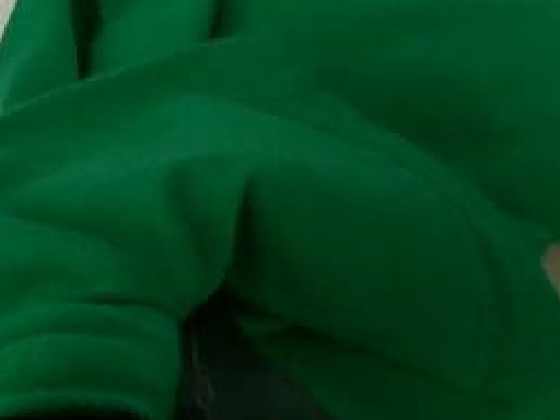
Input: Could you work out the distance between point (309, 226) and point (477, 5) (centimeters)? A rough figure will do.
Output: 10cm
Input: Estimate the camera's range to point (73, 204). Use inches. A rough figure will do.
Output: 5in
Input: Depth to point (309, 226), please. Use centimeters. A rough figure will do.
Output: 13cm
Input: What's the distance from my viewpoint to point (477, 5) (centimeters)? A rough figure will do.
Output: 21cm
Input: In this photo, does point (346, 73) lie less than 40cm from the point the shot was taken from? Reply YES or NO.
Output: YES
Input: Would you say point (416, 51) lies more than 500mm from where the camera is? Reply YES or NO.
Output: NO
